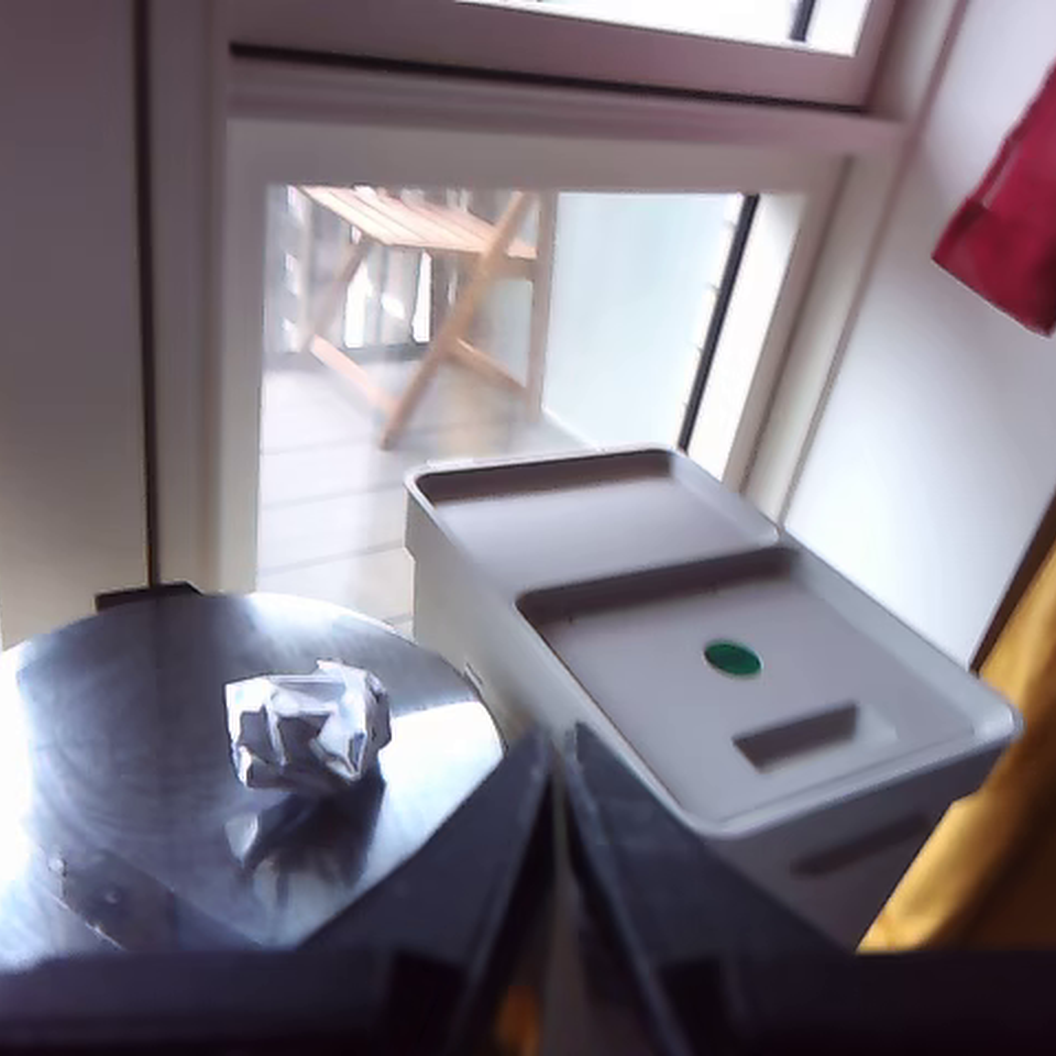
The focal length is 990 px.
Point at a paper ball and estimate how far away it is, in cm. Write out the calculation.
Pixel: (309, 729)
Endpoints: (232, 740), (391, 719)
Apparent size = sqrt((391 - 232)^2 + (740 - 719)^2) = 160 px
Real size: about 7.2 cm
Distance from the camera = focal length * real size / apparent size = 990 * 7.2 / 160 = 44.5 cm
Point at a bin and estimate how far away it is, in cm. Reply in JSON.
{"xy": [685, 749], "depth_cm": 51.7}
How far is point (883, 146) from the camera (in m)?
1.037
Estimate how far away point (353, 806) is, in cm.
46.3
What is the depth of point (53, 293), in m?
0.599
